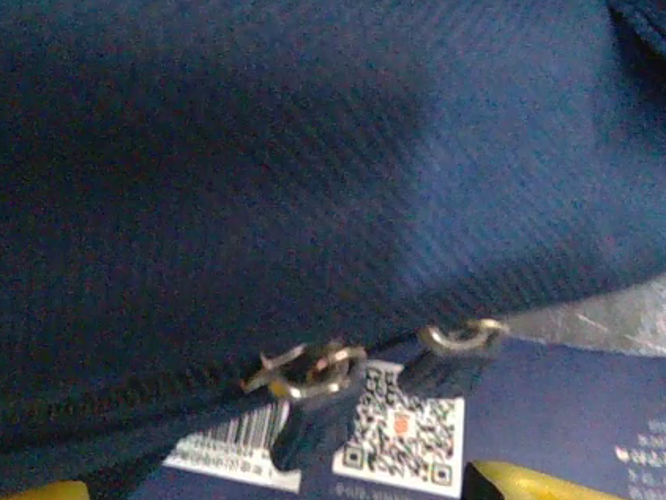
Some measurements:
### Turned upside down by a half turn, would the image show the barcode label located at [231, 450] in its left half?
[A] yes [B] no
B

### Where, right or left, would the barcode label located at [231, 450] be in a left-right mirrored copy of the picture?
[A] right [B] left
A

